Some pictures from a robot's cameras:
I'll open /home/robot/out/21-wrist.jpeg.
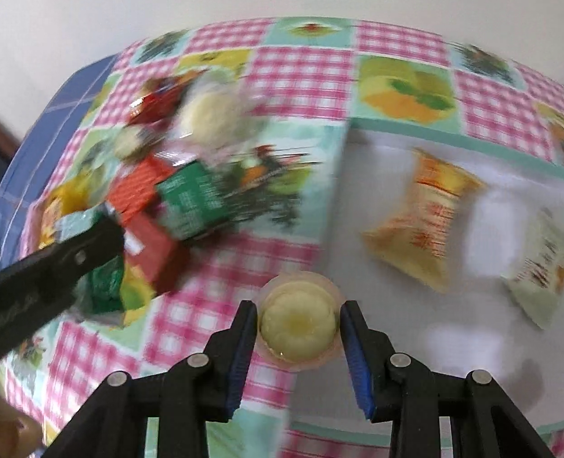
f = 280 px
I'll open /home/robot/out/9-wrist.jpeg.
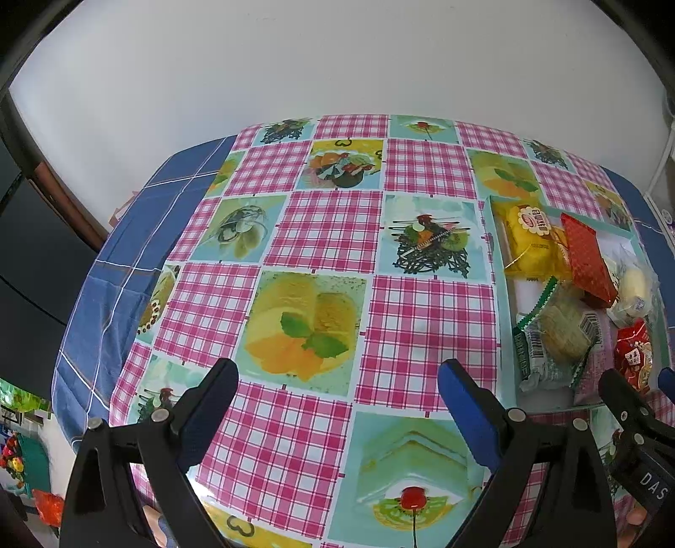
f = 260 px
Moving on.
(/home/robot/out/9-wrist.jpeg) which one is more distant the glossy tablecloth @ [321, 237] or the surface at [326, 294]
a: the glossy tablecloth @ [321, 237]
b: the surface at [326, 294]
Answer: a
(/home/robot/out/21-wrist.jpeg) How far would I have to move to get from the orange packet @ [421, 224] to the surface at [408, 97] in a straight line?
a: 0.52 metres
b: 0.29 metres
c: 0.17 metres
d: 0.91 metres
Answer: c
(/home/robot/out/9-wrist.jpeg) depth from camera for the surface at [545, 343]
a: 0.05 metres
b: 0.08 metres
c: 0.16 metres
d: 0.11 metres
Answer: c
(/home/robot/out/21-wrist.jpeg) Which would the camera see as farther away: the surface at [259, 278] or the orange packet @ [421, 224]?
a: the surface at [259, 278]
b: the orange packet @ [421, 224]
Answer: a
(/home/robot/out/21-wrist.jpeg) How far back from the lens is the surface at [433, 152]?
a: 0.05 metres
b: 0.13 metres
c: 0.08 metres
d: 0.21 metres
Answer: d
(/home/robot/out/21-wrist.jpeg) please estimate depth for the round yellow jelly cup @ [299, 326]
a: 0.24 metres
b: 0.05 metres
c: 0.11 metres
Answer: c
